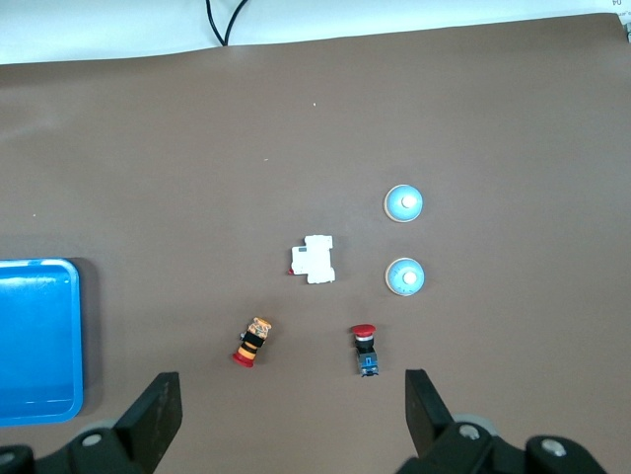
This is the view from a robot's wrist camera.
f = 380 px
Guess how far the surface at <388, 66> is from the lens. Use cm. Leave out the unit. Answer: 66.4
Guess how far the red-capped pushbutton at <365, 350> is from the lens. Use cm. Leave out the unit. Answer: 62.1
Guess how far the surface at <179, 84> is from the lens. Use cm. Leave out the unit. Answer: 65.4
Guess how far the surface at <178, 421> is from the lens. Use cm. Leave out the unit. Answer: 14.7
Guess how far the surface at <414, 115> is from the lens. Use cm. Leave out the unit. Answer: 66.4
Guess how far the surface at <476, 384> is from the lens. Use cm. Leave out the unit. Answer: 65.5
